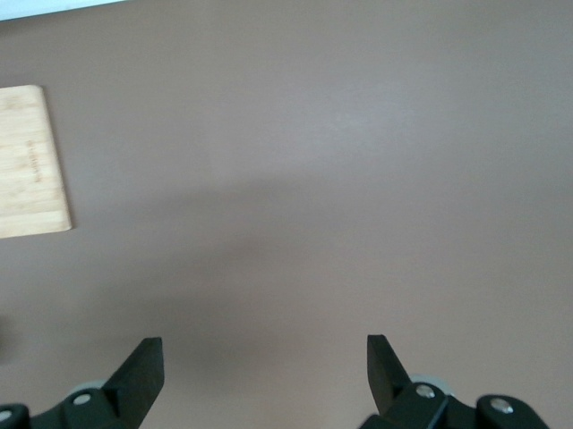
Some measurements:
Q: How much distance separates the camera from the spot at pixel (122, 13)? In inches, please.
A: 21.4 inches.
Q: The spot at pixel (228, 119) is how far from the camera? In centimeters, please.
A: The spot at pixel (228, 119) sits about 56.7 centimeters away.
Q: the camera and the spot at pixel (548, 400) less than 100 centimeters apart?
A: yes
